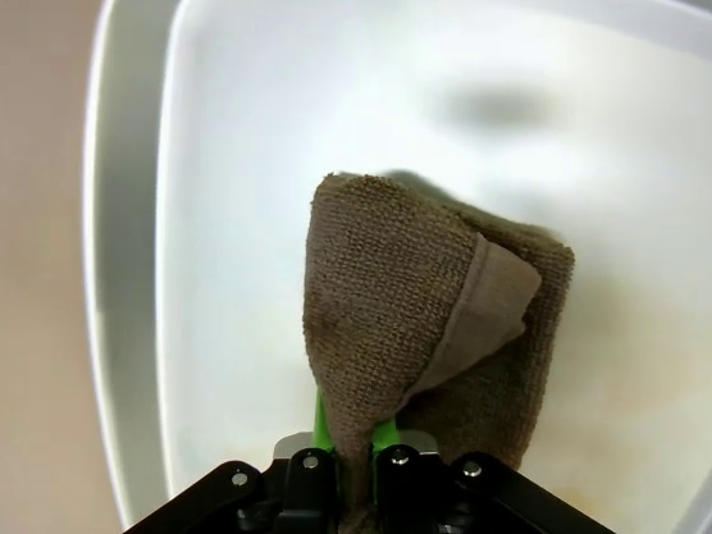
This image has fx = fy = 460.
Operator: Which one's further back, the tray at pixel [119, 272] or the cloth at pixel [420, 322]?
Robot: the tray
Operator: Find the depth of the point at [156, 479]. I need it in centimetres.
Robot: 20.0 centimetres
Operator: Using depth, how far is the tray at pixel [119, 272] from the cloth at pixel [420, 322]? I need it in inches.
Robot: 4.7 inches
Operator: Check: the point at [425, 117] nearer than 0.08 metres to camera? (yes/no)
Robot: no
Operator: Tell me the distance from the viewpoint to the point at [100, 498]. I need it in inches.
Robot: 9.0 inches
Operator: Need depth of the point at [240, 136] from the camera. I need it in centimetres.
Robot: 15.4 centimetres
